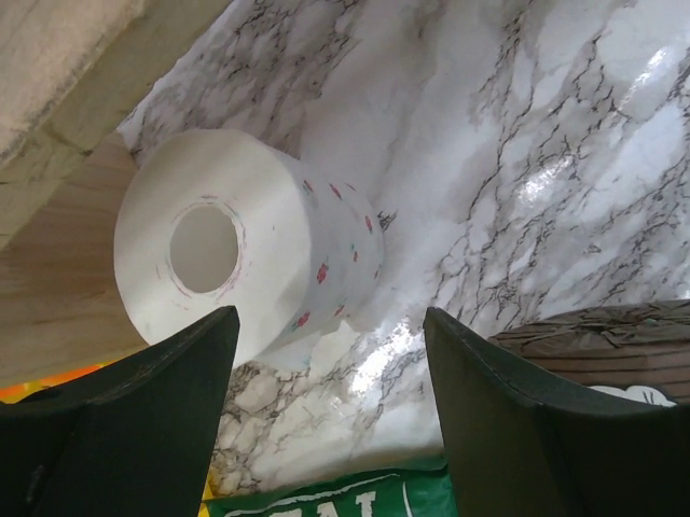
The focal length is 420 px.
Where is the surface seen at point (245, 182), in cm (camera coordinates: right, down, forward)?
(-4.4, -3.5, 18.0)

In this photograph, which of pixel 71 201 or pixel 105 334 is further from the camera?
pixel 71 201

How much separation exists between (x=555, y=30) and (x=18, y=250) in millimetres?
320

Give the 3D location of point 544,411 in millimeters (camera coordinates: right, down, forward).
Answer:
(29, 22, 62)

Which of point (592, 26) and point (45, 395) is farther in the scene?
point (592, 26)

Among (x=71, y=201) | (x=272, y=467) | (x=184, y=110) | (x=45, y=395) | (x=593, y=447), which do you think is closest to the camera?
(x=593, y=447)

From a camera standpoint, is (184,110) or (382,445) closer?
(382,445)

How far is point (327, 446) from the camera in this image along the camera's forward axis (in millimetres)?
296

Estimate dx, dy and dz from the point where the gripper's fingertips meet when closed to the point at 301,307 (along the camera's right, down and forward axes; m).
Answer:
(-0.013, 0.000, 0.027)

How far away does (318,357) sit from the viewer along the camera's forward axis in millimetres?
297

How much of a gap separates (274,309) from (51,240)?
154 millimetres

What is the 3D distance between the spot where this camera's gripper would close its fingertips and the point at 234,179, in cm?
7.7

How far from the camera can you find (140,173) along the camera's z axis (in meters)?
0.201

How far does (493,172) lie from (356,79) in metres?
0.112

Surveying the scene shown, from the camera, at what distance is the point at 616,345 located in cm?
14.8

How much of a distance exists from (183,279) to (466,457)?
0.479 feet

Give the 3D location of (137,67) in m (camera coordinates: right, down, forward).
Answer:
(-0.042, -0.039, 0.084)

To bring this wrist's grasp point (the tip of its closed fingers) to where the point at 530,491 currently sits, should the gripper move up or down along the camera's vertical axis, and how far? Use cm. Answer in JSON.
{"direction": "down", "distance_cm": 1.8}

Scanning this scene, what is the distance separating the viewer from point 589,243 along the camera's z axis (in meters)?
0.238

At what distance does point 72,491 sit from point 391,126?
0.256 m

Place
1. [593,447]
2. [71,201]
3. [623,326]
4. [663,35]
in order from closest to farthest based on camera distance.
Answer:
1. [593,447]
2. [623,326]
3. [663,35]
4. [71,201]

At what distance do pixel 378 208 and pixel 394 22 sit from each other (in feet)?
0.402

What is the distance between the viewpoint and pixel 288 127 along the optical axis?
0.303 m

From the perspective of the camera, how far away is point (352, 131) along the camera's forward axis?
0.938 feet

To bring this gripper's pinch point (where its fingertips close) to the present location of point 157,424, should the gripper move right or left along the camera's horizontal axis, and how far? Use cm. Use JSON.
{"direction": "left", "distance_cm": 3.4}

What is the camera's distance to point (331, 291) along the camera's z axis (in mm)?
201

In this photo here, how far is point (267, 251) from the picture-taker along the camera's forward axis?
0.579 ft
